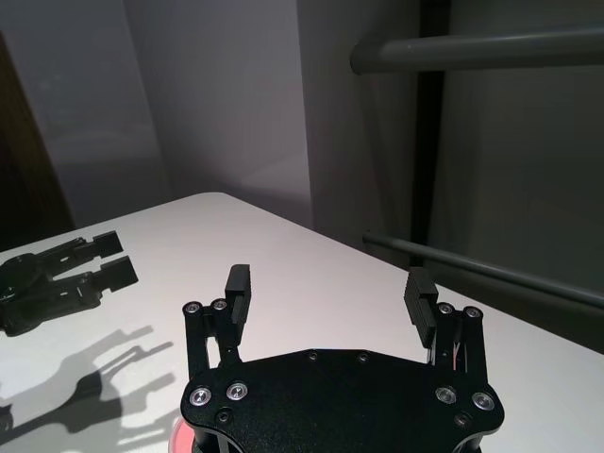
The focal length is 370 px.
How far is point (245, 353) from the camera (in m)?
0.331
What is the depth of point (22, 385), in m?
0.314
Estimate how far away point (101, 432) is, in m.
0.267
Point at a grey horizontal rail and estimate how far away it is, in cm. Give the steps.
Location: (562, 46)
Endpoints: (476, 35), (478, 68)
Size in the image = √((478 - 476)² + (68 - 35)²) = 33 px
Physical size ≈ 4.3 cm
Depth = focal length × physical size / size in the image = 370 × 4.3 / 33 = 48.2 cm
